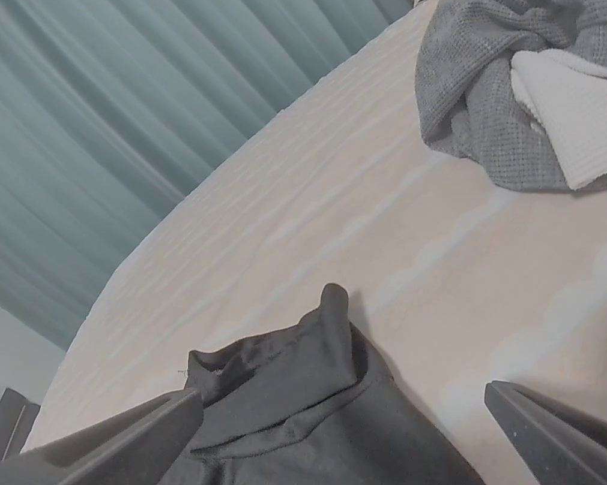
estimated depth of point (193,104) - 47.5 inches
greater camera distance (point (504,325), point (222,72)) - point (222,72)
depth to point (542,22) - 5.1 inches
lens-to-point (110,77) distance - 43.6 inches
point (397,289) camera depth - 6.6 inches
depth at point (144,141) - 49.9 inches
point (222,72) to point (397,289) straight line - 50.1 inches
